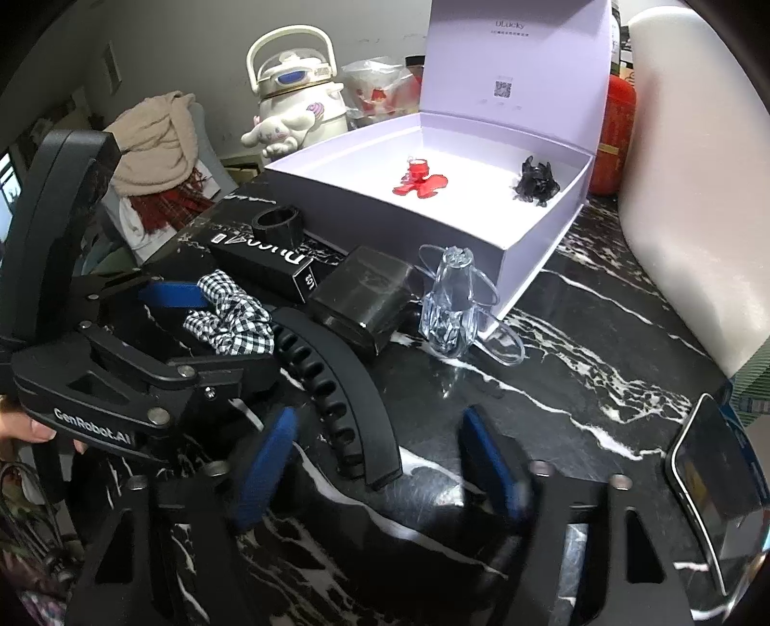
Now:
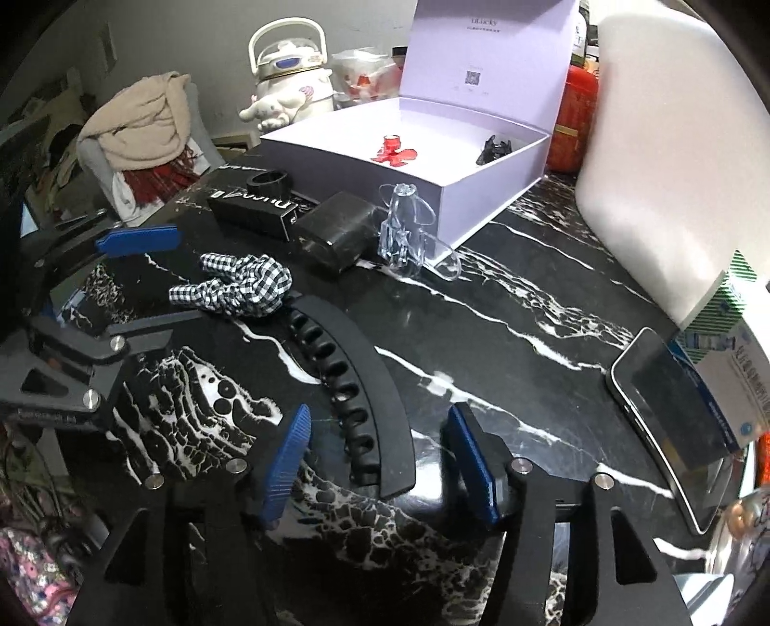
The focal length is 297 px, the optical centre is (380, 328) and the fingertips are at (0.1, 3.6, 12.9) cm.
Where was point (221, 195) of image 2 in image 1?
[223, 239]
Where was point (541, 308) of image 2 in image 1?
[605, 387]
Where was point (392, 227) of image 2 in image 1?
[440, 305]
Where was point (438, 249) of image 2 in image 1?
[490, 320]
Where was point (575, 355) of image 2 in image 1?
[637, 441]
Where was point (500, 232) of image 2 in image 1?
[553, 284]
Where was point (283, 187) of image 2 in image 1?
[294, 230]
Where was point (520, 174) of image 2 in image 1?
[570, 211]
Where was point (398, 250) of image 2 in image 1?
[446, 332]
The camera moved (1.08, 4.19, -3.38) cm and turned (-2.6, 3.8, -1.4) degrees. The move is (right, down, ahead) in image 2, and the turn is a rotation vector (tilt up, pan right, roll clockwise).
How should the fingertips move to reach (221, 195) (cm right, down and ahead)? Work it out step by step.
Match in image 1: (223, 239)
Lens distortion: too large to triangulate
Depth ≈ 23.4 cm
Right of the camera ≈ -15.2 cm
Down from the camera ≈ -12.8 cm
Offset = (right, down, depth) - fingertips = (-15.2, -12.8, 23.4) - (0.1, 3.6, 12.9) = (-15.3, -16.4, 10.5) cm
If I closed now, would that point be between the fingertips? no
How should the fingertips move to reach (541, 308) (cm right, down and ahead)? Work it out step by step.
Match in image 1: (605, 387)
Lens distortion: too large to triangulate
Depth ≈ 16.9 cm
Right of the camera ≈ 10.3 cm
Down from the camera ≈ -1.3 cm
Offset = (right, down, depth) - fingertips = (10.3, -1.3, 16.9) - (0.1, 3.6, 12.9) = (10.2, -4.9, 4.0) cm
If I closed now, would that point be between the fingertips? no
